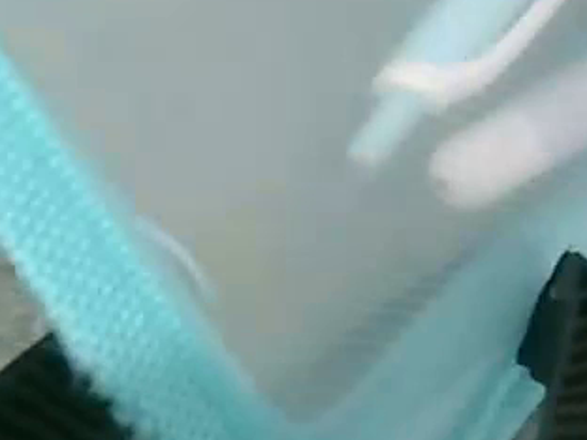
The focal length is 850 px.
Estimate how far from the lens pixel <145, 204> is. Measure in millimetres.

about 145 mm

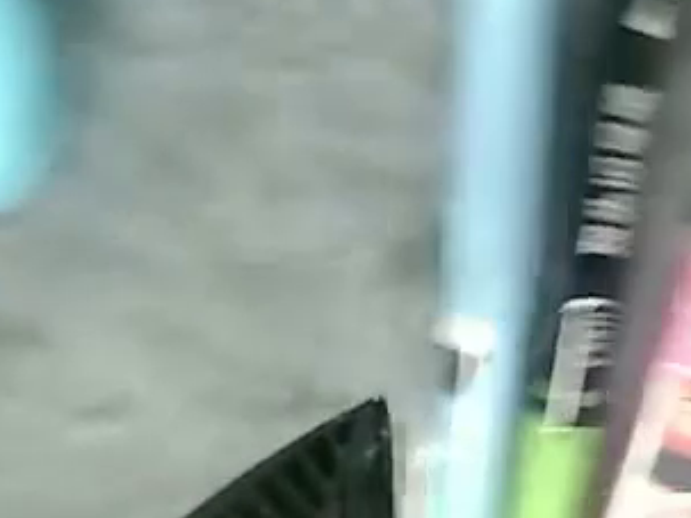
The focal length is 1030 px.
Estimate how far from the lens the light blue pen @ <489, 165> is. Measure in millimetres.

about 143 mm

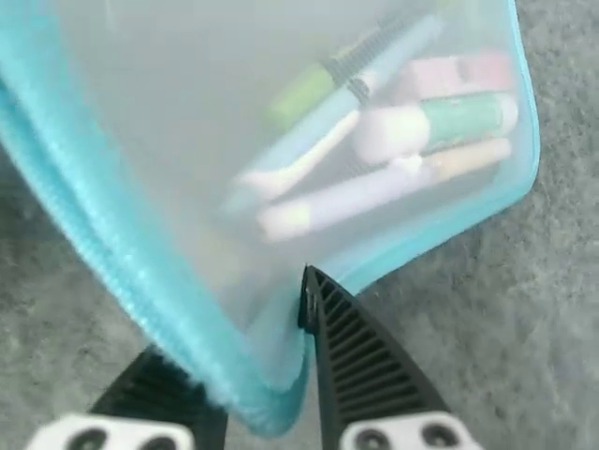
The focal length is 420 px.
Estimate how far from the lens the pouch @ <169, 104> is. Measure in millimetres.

about 142 mm

